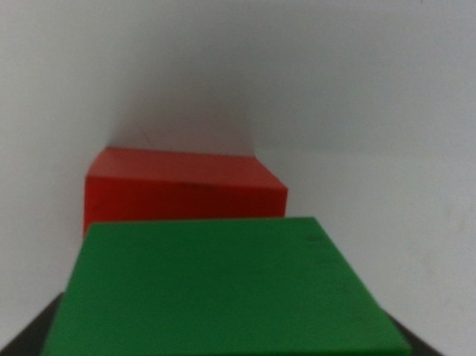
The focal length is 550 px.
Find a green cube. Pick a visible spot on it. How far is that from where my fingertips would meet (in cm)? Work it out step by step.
Where the fingertips would meet: pixel (213, 353), depth ≈ 11.9 cm
Green cube: pixel (223, 313), depth ≈ 9.0 cm
Ahead = object depth - fingertip depth = 9.0 - 11.9 = -2.9 cm
Right of the fingertips ≈ 0.0 cm
Down from the fingertips ≈ -1.5 cm
Straight-line distance = √(ahead² + right² + down²) = √((-2.9)² + 0.0² + (-1.5)²) = 3.3 cm
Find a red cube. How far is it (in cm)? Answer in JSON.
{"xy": [187, 193], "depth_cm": 13.7}
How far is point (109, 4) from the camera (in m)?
0.165
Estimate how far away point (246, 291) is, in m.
0.097
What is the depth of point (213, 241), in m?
0.116
